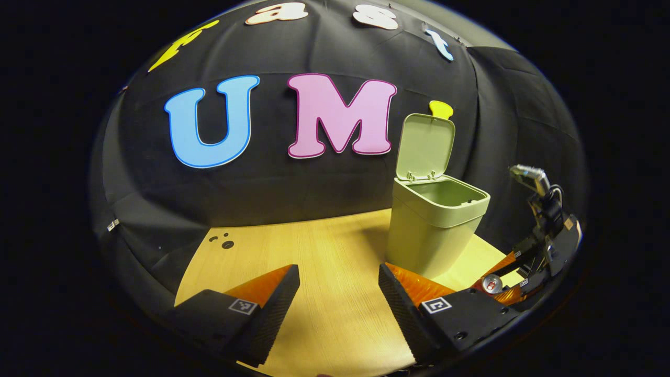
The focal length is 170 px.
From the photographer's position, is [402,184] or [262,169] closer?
[402,184]

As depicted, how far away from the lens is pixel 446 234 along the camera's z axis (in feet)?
0.885

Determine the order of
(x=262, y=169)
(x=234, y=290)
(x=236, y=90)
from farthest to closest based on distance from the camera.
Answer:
(x=262, y=169) > (x=236, y=90) > (x=234, y=290)

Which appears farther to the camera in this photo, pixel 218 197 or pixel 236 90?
pixel 218 197

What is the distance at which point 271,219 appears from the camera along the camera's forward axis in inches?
24.24

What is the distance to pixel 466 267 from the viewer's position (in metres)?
0.370

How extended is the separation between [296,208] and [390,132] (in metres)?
0.454

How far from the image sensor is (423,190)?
44.5 centimetres

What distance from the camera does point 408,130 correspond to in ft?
1.138

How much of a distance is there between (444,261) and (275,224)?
2.029ft

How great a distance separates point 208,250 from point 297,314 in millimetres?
437

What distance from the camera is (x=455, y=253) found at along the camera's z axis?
0.322 m

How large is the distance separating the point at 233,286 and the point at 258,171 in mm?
410

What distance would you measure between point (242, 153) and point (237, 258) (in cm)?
39.0

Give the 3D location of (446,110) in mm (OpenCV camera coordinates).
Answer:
(462, -390, 504)

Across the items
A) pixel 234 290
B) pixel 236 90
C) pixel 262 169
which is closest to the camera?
pixel 234 290

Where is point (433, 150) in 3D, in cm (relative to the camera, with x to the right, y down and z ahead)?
(26.6, -13.1, 38.4)

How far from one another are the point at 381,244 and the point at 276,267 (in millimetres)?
357

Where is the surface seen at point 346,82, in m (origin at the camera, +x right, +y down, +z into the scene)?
(0.032, -0.366, 0.391)

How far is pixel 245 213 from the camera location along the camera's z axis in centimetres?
57.2

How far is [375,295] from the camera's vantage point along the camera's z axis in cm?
34.6

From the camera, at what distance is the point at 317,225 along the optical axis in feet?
2.147

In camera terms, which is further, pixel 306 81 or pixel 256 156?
pixel 256 156
